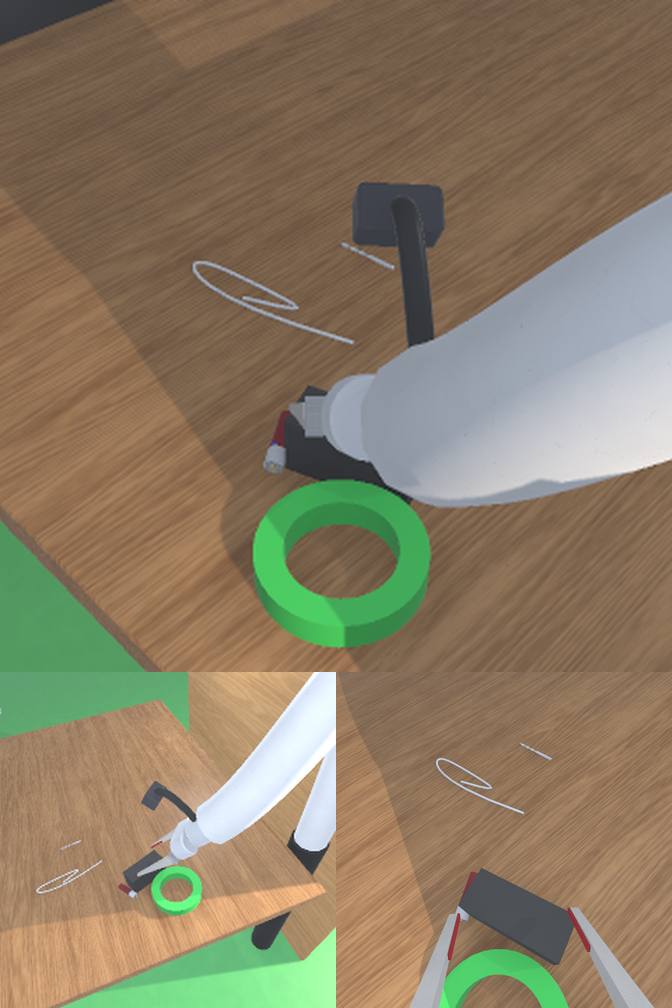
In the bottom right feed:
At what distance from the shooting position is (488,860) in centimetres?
27.6

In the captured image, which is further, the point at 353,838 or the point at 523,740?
the point at 523,740

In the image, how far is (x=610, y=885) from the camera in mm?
247

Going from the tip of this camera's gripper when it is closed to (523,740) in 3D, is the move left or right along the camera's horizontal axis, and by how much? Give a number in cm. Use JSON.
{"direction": "right", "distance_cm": 2.3}

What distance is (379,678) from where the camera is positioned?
0.514 meters

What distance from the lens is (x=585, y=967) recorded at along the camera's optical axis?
21.4cm

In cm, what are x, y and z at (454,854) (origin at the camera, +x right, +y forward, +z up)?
(-5.9, 28.4, -1.8)

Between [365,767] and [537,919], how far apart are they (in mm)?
362

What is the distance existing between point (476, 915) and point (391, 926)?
115mm

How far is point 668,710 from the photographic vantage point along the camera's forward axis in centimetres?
36.5

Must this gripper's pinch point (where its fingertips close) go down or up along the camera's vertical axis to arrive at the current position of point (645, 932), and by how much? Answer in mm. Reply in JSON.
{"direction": "down", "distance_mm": 35}

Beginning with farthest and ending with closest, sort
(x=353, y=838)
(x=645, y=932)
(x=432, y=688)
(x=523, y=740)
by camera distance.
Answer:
1. (x=432, y=688)
2. (x=523, y=740)
3. (x=353, y=838)
4. (x=645, y=932)

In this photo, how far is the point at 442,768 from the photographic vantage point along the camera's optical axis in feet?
1.176

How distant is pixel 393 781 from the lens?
35.6cm

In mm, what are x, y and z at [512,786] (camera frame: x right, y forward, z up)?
(11, 326, 75)

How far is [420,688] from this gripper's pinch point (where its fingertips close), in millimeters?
503

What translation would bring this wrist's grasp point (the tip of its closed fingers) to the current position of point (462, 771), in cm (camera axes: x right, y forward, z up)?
(-6.9, 17.9, 15.6)

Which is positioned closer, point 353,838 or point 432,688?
point 353,838

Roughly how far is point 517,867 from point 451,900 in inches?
3.22

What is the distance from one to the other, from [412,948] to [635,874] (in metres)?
0.244

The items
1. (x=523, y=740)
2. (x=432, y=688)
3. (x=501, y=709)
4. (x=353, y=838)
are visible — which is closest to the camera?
(x=353, y=838)

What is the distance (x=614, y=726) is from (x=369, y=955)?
1.446 ft

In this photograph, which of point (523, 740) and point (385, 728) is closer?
point (523, 740)

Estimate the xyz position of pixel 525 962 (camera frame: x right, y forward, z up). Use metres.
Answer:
(0.019, 0.200, -0.104)

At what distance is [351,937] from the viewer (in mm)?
250

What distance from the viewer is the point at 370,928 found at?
0.828 feet

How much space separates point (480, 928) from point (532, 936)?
7.4 centimetres
